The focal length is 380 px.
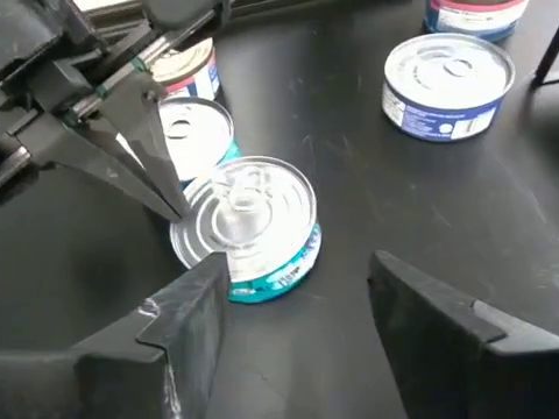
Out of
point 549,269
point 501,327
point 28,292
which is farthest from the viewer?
point 28,292

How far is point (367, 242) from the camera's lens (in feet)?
0.77

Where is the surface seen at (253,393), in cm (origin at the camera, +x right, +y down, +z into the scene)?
(-1.3, 9.3, 19.1)

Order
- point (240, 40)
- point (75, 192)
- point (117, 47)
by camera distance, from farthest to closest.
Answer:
point (240, 40)
point (75, 192)
point (117, 47)

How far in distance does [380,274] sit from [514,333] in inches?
1.44

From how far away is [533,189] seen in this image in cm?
24.3

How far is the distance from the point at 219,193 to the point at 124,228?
8.6 centimetres

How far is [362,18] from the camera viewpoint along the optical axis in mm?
380

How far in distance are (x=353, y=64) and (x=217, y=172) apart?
18.5cm

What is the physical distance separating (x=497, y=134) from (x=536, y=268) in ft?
0.34

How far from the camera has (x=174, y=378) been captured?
0.06 metres

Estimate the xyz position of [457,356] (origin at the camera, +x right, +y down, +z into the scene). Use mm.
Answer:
(31, 26, 67)

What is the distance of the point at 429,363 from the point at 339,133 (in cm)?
23.3

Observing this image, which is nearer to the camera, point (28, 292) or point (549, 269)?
point (549, 269)

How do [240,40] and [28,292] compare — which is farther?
[240,40]

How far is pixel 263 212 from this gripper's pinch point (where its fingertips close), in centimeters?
10.3

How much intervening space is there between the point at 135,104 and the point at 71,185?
14.0cm

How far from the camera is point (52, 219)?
0.27 m

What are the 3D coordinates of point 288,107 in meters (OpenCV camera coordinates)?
(0.007, -0.084, 0.315)

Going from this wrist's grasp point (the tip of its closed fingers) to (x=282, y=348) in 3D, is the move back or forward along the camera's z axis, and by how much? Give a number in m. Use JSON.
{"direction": "forward", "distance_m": 0.093}

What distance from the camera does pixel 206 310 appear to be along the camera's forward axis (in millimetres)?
81

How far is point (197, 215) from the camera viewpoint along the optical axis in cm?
21.8

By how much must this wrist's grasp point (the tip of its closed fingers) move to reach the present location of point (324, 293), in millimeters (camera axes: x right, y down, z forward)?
(17, 30, 108)

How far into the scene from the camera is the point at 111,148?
0.667 ft

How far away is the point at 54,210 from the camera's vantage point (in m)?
0.28

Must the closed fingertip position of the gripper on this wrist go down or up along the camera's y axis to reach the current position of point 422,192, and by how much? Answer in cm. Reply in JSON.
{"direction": "up", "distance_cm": 2.9}

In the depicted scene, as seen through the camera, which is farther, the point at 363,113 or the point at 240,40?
the point at 240,40
